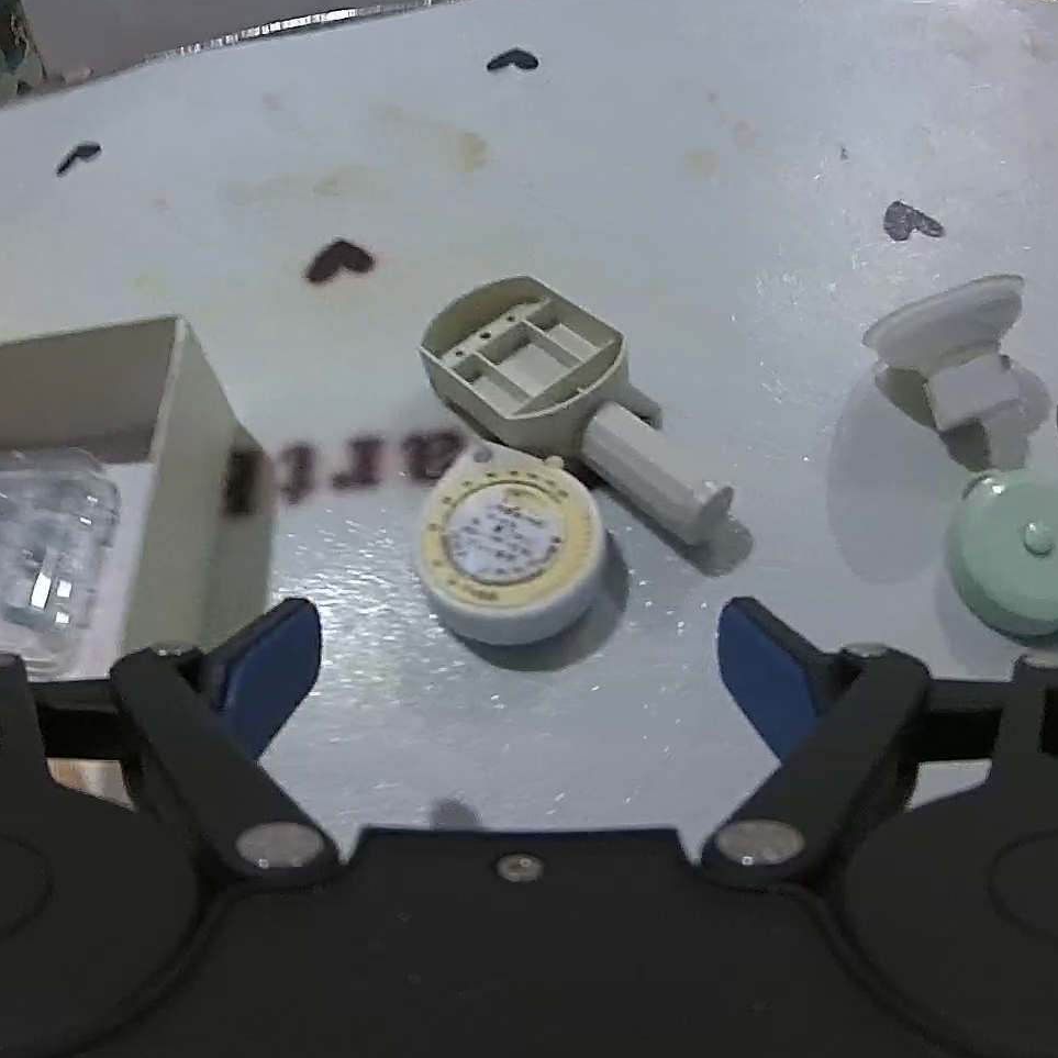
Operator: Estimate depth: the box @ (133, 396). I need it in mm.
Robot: The box @ (133, 396) is at a depth of 250 mm.
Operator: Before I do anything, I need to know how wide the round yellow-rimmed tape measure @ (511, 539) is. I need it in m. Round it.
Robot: The round yellow-rimmed tape measure @ (511, 539) has a width of 0.05 m.
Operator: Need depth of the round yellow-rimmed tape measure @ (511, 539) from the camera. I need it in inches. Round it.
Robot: The distance from the camera to the round yellow-rimmed tape measure @ (511, 539) is 8 in.
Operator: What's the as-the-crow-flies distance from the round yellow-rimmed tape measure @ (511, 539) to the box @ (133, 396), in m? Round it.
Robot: The distance separating the round yellow-rimmed tape measure @ (511, 539) and the box @ (133, 396) is roughly 0.14 m.
